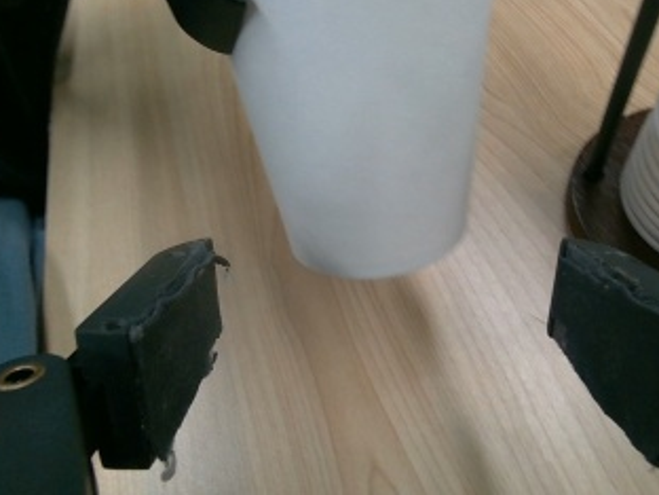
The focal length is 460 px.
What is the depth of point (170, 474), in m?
0.170
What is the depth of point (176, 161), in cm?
26.2
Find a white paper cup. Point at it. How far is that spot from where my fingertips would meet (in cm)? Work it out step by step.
Where the fingertips would meet: pixel (383, 267), depth ~ 11.2 cm
White paper cup: pixel (360, 56), depth ~ 9.2 cm
Forward = object depth - fingertip depth = 9.2 - 11.2 = -2.0 cm
Right of the fingertips ~ -0.6 cm
Down from the fingertips ~ -4.4 cm
Straight-line distance = sqrt(forward**2 + right**2 + down**2) = sqrt((-2.0)**2 + (-0.6)**2 + (-4.4)**2) = 4.9 cm
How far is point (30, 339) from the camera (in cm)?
19.8
